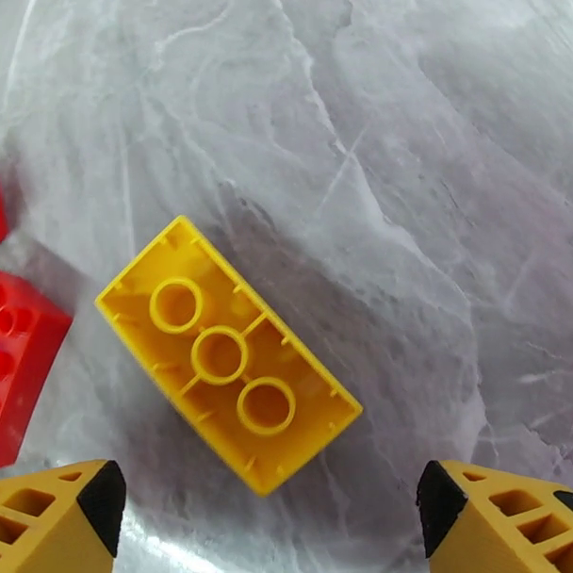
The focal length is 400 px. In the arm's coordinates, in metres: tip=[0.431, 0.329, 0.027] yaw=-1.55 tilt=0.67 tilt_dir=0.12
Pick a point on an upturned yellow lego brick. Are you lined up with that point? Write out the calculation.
Upturned yellow lego brick: pixel (227, 354)
Spot straight below the gripper: (277, 486)
Error right in the picture ≈ -0.011 m
Error up in the picture ≈ 0.033 m
Picture right, in the arm's axes = (cos(yaw), sin(yaw)) = (cos(-1.55), sin(-1.55)) = (0.021, -1.000)
Picture up, in the arm's axes = (-sin(yaw), cos(yaw)) = (1.000, 0.021)
Move = error right × picture right + error up × picture up = -0.011 × (0.021, -1.000) + 0.033 × (1.000, 0.021) = (0.033, 0.012) m
New position = tip + move = (0.431, 0.329) + (0.033, 0.012) = (0.464, 0.341) m
Length of the move = √(0.033² + 0.012²) = 0.035 m
Lined up (within 0.02 m)? 0.035 ≥ 0.02, so no
